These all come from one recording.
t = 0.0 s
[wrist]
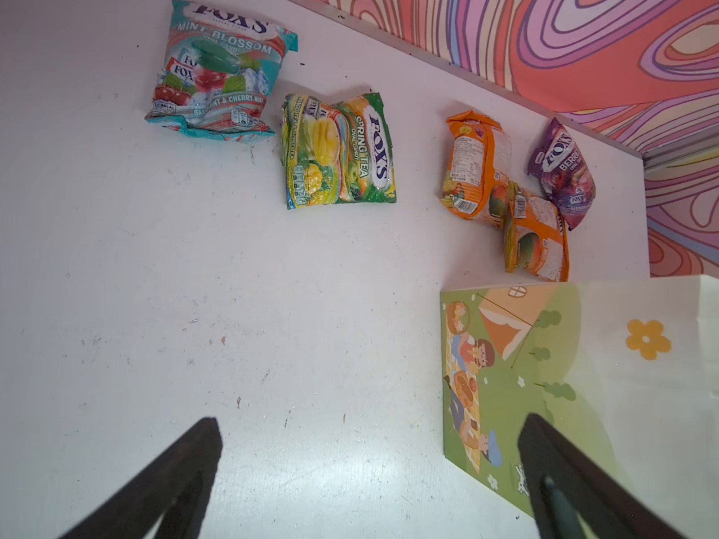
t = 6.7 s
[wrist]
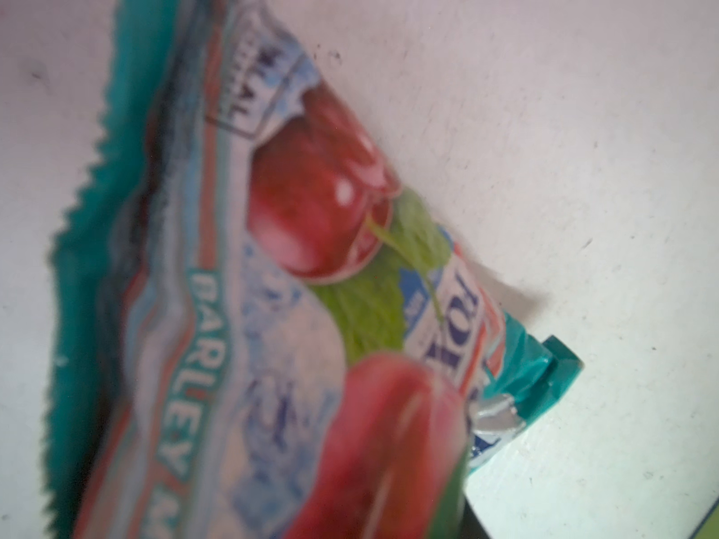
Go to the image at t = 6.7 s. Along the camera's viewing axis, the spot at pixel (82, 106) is 7.7 centimetres out.
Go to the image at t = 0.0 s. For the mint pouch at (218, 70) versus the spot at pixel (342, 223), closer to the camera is the mint pouch at (218, 70).
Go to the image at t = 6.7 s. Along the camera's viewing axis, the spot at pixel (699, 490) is 15.5 centimetres out.
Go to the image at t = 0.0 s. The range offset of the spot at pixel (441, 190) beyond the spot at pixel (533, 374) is 16.8 centimetres.
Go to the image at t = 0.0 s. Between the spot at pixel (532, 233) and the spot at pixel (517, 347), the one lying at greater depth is the spot at pixel (532, 233).
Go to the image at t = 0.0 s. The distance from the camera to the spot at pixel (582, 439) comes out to 24.0 centimetres.
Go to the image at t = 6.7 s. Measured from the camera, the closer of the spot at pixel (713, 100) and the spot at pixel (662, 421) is the spot at pixel (713, 100).
